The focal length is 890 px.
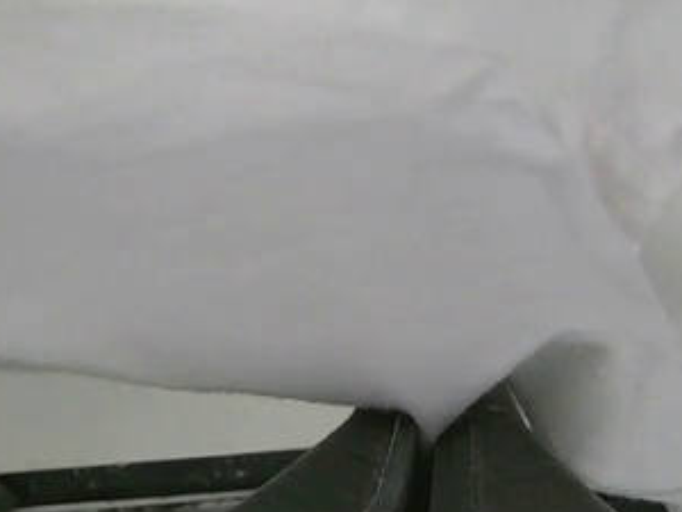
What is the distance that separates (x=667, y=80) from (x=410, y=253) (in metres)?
0.070

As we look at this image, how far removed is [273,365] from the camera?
21.0 centimetres

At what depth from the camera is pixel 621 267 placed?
0.683 ft

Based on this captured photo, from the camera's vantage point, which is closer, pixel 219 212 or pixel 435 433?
pixel 435 433

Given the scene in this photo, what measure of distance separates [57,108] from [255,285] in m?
0.054

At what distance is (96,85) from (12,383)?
0.078 metres

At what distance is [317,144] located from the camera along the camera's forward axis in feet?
0.640

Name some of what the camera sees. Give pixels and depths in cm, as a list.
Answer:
- cloth [321,228]: 20.0 cm

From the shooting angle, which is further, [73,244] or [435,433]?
[73,244]

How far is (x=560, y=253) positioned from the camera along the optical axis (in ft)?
0.661

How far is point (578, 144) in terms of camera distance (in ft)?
0.652

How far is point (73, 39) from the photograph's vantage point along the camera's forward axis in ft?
0.617

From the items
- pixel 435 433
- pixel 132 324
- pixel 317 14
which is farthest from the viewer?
pixel 132 324

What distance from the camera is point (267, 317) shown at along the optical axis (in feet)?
0.673

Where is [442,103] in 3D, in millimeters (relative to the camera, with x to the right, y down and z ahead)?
(22, -33, 192)

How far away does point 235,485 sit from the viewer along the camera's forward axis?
0.786 ft

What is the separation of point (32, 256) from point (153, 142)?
3.7 centimetres

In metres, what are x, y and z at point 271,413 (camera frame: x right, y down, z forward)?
(-0.017, 0.039, 0.228)
